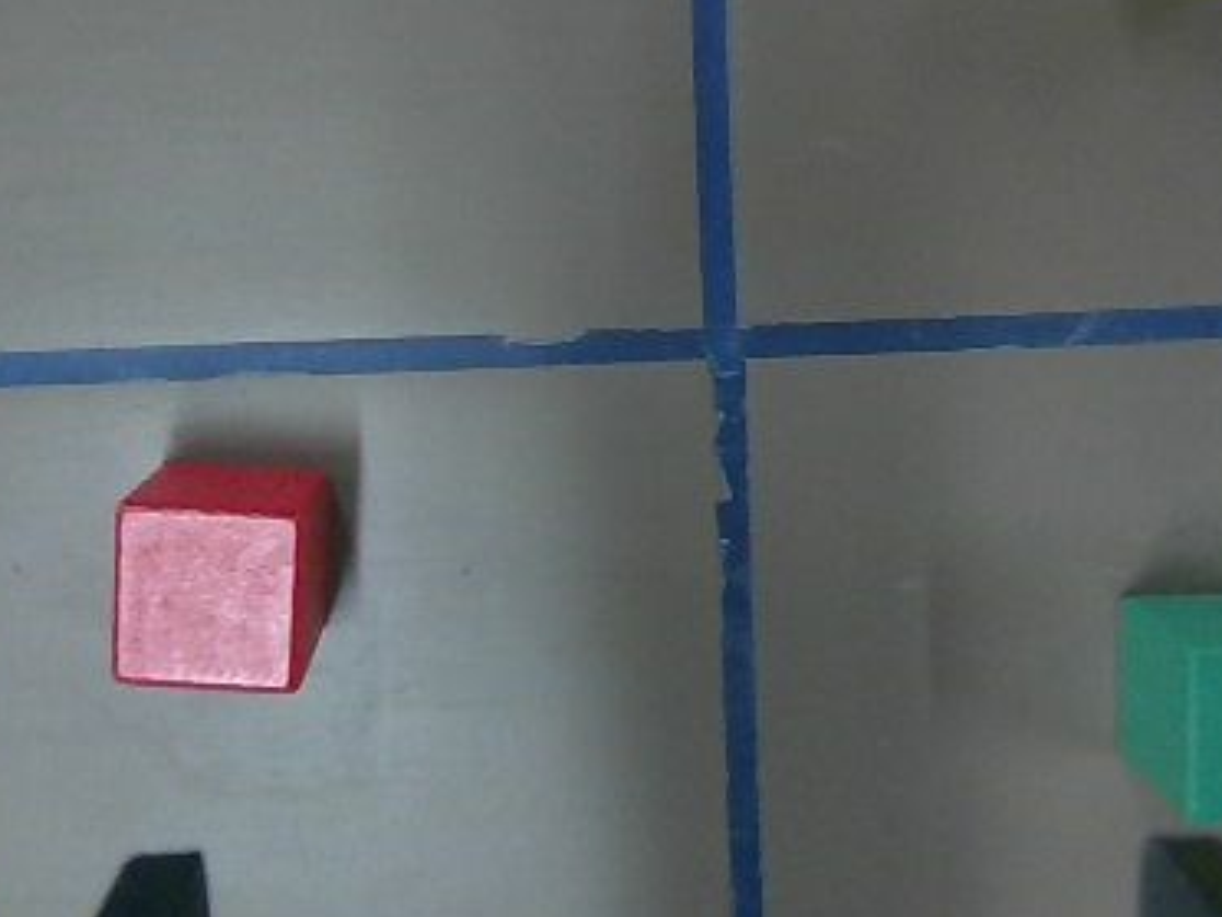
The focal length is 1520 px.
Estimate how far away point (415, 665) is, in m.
0.448
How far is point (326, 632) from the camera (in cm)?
44.7
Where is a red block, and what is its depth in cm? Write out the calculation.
Position in the image: (218, 547)
Endpoints: (216, 685), (227, 468)
Size in pixels = √((227 − 216)² + (685 − 468)²) = 217 px
Physical size ≈ 6.0 cm
Depth = focal length × physical size / size in pixels = 1520 × 6.0 / 217 = 42.0 cm
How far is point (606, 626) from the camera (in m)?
0.447
